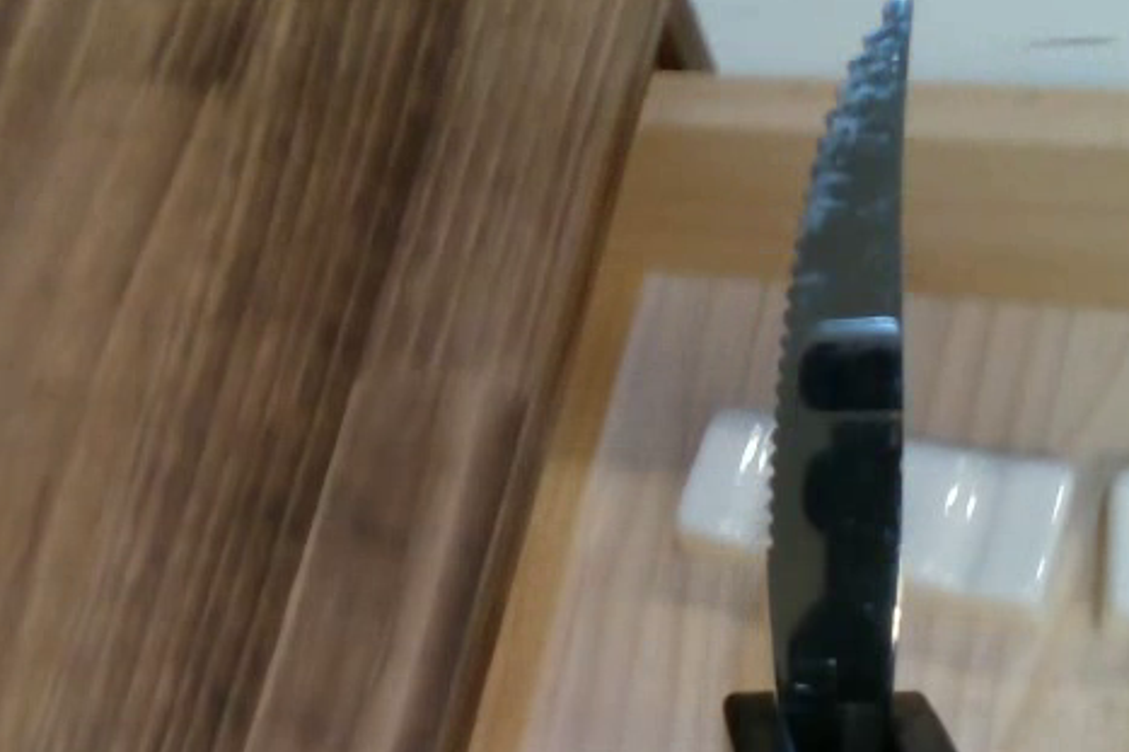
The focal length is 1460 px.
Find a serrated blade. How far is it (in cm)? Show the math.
Pixel: (842, 354)
Endpoints: (778, 435), (901, 439)
Size in the image = √((901 - 778)² + (439 - 435)²) = 123 px
Real size ≈ 1.3 cm
Depth = focal length · real size / size in the image = 1460 · 1.3 / 123 = 15.4 cm
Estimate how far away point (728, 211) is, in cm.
42.6
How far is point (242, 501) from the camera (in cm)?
36.8
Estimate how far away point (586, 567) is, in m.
0.455
